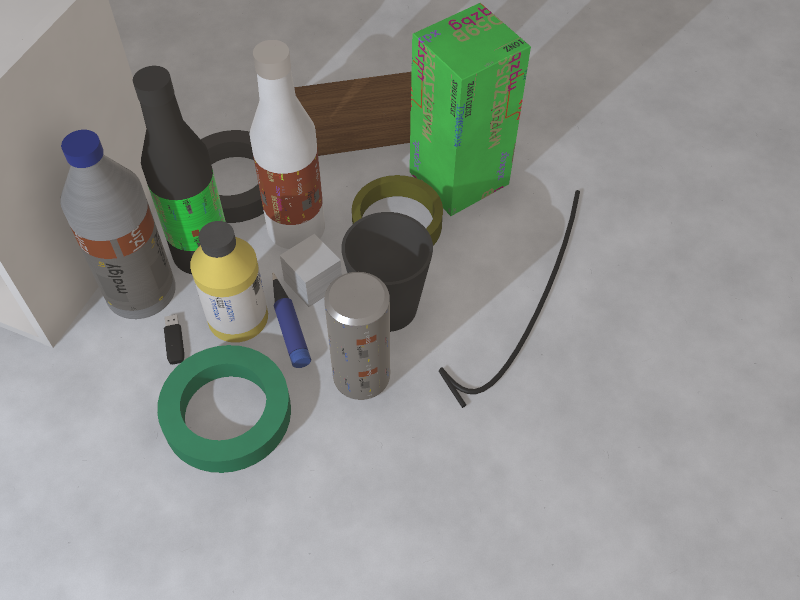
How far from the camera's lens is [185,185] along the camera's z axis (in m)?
0.795

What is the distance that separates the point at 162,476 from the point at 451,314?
1.007 feet

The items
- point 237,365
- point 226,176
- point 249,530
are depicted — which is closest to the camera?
point 249,530

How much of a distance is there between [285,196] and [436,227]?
0.157 metres

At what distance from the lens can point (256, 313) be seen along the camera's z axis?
2.752 ft

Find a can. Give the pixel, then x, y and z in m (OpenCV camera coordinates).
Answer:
[359, 334], at (-0.033, 0.028, 0.727)

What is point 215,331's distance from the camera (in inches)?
33.61

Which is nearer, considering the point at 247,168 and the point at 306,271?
the point at 306,271

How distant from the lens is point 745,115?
3.387 ft

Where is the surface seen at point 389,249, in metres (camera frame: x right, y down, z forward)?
(-0.010, -0.048, 0.858)

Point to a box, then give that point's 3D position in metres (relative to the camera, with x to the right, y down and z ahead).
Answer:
(466, 105), at (0.061, -0.177, 0.821)

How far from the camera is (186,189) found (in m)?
0.799

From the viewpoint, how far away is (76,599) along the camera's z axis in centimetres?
72.4

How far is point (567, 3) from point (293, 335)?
59.5 cm

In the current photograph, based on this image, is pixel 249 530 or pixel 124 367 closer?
pixel 249 530

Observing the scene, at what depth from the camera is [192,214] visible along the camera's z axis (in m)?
0.827

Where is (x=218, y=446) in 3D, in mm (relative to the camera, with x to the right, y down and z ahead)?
(-156, 126, 773)

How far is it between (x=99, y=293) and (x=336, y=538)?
347 millimetres

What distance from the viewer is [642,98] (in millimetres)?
1047
